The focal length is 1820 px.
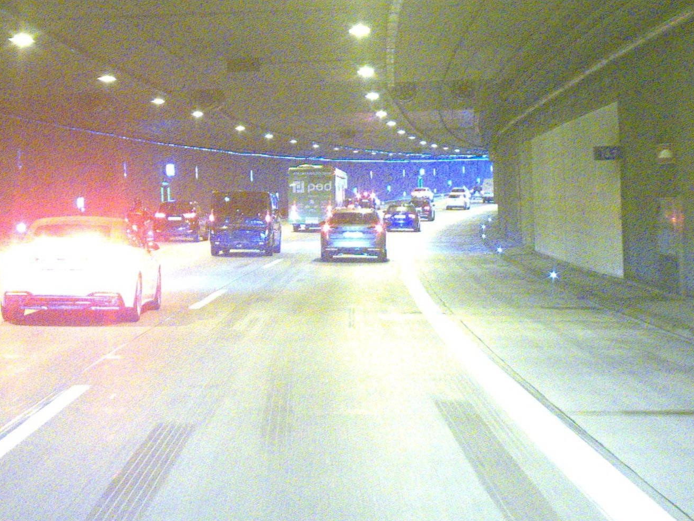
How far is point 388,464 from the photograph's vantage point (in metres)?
10.7

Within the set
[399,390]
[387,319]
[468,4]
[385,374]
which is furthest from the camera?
[468,4]

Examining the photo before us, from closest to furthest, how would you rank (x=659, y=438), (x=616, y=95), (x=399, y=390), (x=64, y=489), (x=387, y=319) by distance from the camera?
(x=64, y=489)
(x=659, y=438)
(x=399, y=390)
(x=387, y=319)
(x=616, y=95)

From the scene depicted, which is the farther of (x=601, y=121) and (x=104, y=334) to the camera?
(x=601, y=121)

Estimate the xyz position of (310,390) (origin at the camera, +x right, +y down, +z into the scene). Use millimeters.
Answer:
(-308, 1075, 15210)

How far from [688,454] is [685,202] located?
1743 centimetres

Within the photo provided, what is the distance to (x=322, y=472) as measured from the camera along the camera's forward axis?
10.5 meters

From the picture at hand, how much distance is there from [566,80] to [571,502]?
3372 cm

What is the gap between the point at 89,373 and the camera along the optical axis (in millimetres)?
16550

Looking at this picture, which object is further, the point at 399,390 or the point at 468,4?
the point at 468,4

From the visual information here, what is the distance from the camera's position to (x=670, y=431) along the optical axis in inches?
497

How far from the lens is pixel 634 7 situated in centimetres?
2939

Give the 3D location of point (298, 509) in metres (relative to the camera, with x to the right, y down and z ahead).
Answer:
(-0.25, 1.24, 9.17)

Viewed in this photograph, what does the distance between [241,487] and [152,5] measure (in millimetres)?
22878

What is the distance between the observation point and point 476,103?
71.0 metres

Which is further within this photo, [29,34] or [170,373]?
[29,34]

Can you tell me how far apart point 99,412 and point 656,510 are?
17.4 feet

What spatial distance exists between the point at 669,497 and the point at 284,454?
8.54 ft

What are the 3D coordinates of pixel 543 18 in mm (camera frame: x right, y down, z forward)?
(3904, -4789, 36232)

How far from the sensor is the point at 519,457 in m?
11.2

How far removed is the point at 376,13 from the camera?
113 ft

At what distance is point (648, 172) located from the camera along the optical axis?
105 feet

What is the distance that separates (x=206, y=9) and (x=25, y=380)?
17.9 meters
